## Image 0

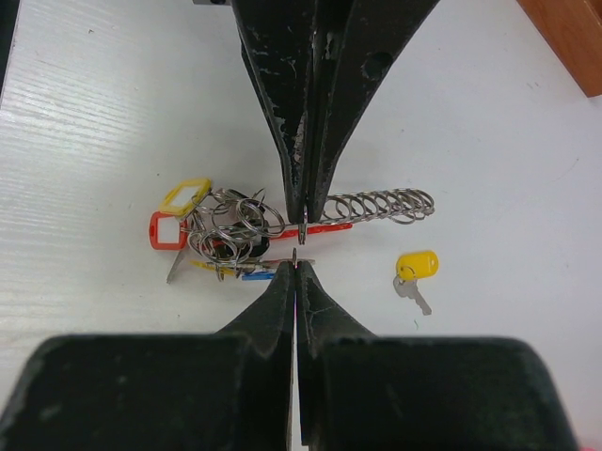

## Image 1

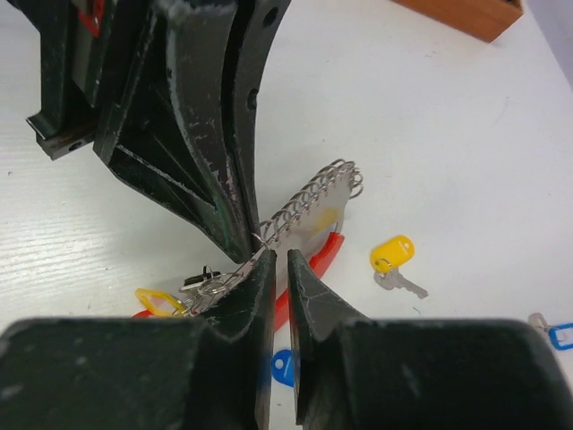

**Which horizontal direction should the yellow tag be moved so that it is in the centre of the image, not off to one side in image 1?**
right

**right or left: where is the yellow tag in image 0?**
right

